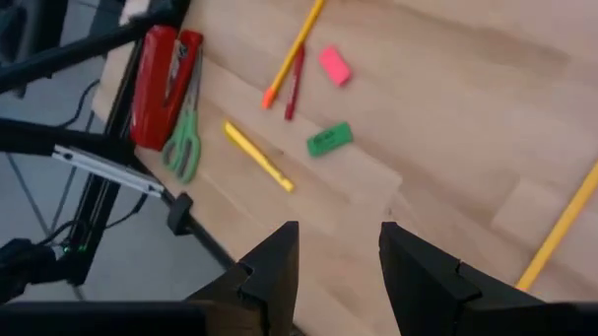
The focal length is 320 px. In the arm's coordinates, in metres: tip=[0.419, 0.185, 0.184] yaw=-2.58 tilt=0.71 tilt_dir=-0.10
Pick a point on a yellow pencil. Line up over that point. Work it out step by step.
Yellow pencil: at (581, 198)
Where the gripper would land: (454, 212)
Gap right in the picture ~ 0.084 m
Gap up in the picture ~ 0.012 m
Picture right, in the arm's axes = (cos(yaw), sin(yaw)) = (cos(-2.58), sin(-2.58)) = (-0.846, -0.533)
Picture up, in the arm's axes = (-sin(yaw), cos(yaw)) = (0.533, -0.846)
Move = gap right * picture right + gap up * picture up = 0.084 * (-0.846, -0.533) + 0.012 * (0.533, -0.846) = (-0.065, -0.055) m
Goal = tip + move = (0.419, 0.185) + (-0.065, -0.055) = (0.354, 0.130) m
Length of the move = sqrt((-0.065)**2 + (-0.055)**2) = 0.085 m
Lined up already (within 0.02 m)? 0.085 >= 0.02, so no
